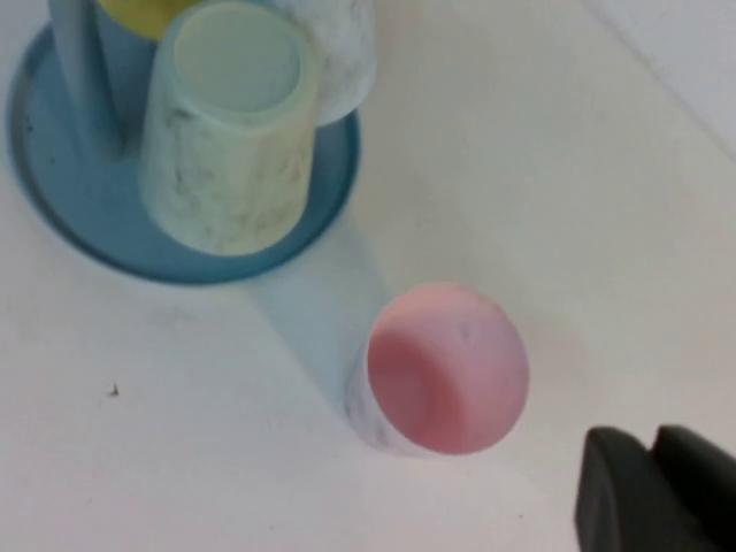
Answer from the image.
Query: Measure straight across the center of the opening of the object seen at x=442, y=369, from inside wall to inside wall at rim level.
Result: 7.3 centimeters.
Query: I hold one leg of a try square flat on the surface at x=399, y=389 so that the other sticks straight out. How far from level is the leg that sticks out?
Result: 79°.
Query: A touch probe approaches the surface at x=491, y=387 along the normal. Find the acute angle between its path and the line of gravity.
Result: 80°.
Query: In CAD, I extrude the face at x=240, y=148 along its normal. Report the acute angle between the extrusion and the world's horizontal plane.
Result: 26°.
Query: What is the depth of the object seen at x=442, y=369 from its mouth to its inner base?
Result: 7.7 centimeters.
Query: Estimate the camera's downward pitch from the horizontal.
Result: 66°.
